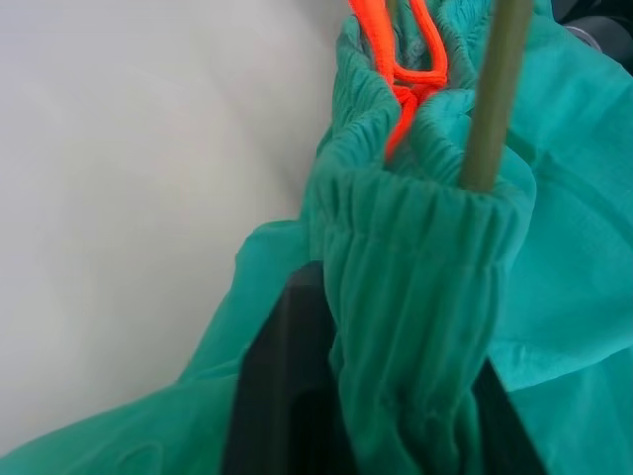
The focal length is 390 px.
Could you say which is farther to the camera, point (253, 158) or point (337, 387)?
point (253, 158)

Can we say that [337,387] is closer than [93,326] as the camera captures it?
Yes

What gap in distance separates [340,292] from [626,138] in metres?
0.129

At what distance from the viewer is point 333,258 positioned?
61mm

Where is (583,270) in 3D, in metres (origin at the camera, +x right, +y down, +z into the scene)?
(0.083, 0.010, 0.120)

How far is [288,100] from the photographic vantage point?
18.7cm

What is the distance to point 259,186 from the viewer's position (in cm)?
17.6

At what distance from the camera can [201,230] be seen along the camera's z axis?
167 mm

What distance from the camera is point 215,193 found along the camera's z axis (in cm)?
17.3

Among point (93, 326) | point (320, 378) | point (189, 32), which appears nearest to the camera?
point (320, 378)

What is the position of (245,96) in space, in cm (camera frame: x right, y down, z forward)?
(-3.5, -6.9, 18.8)

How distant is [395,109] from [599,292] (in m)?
0.087

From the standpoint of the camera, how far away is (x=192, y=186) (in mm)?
173

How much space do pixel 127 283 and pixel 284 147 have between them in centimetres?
9.1

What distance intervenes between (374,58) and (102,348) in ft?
0.480

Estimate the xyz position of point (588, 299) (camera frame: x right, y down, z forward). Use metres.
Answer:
(0.083, 0.019, 0.117)

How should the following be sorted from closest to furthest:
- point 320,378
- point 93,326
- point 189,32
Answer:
point 320,378, point 93,326, point 189,32

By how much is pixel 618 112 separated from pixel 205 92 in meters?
0.172

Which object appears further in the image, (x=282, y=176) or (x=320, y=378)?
(x=282, y=176)

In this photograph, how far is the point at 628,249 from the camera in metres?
0.120

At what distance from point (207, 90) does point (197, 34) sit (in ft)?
0.128

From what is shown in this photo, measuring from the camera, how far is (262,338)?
0.064 metres

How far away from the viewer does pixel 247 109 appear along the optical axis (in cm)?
18.6
